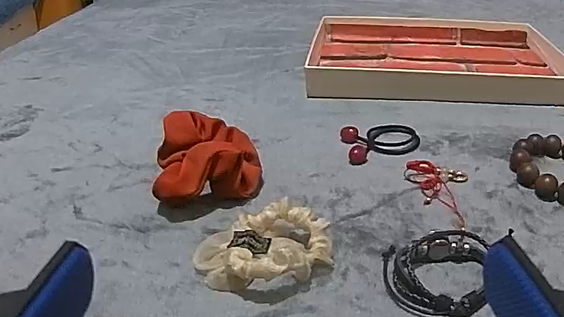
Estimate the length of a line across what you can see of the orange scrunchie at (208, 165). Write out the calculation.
Physical size ≈ 8.1 cm
Edge pixels: (157, 160), (258, 153)
Apparent size = sqrt((258 - 157)^2 + (160 - 153)^2) = 101 px
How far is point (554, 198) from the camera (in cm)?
32.7
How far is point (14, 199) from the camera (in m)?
0.356
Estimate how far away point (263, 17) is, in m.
0.875
